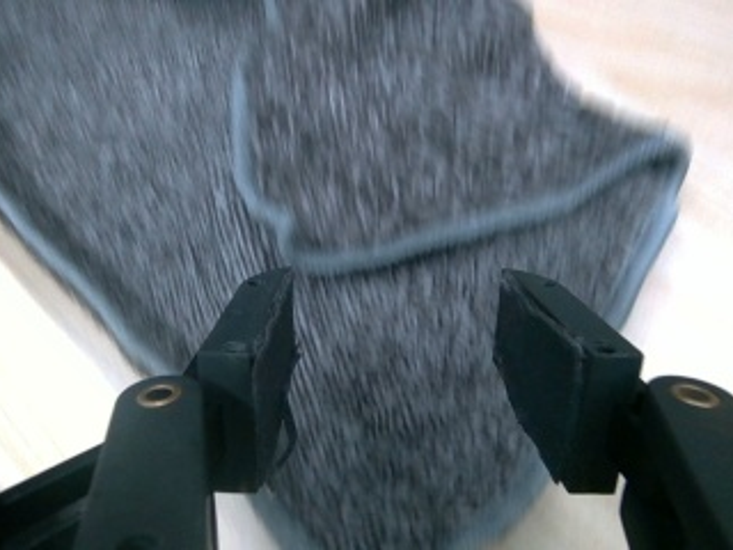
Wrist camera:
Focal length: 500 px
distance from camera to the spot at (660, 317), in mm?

Roughly 133 mm from the viewpoint.

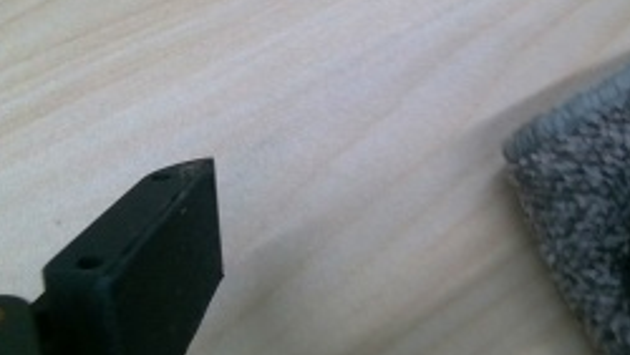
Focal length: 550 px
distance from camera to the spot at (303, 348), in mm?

Roughly 114 mm from the viewpoint.

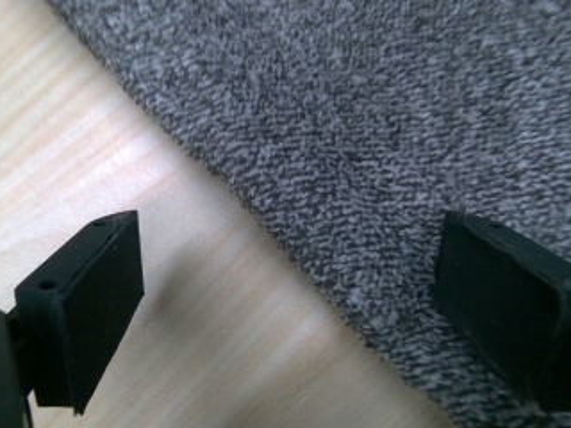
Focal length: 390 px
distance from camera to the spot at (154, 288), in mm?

Roughly 107 mm from the viewpoint.

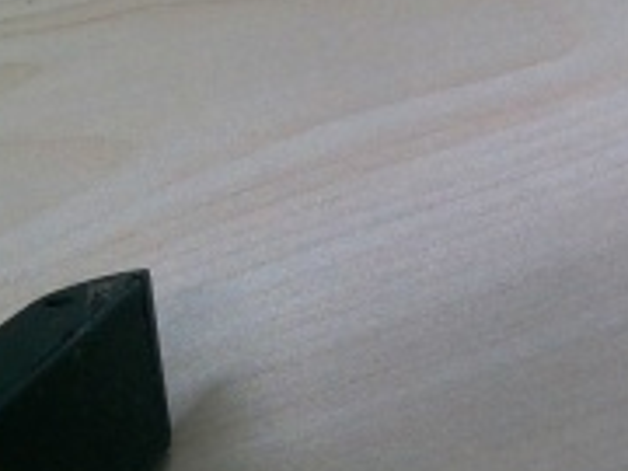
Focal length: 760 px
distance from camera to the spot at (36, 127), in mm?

Roughly 130 mm from the viewpoint.

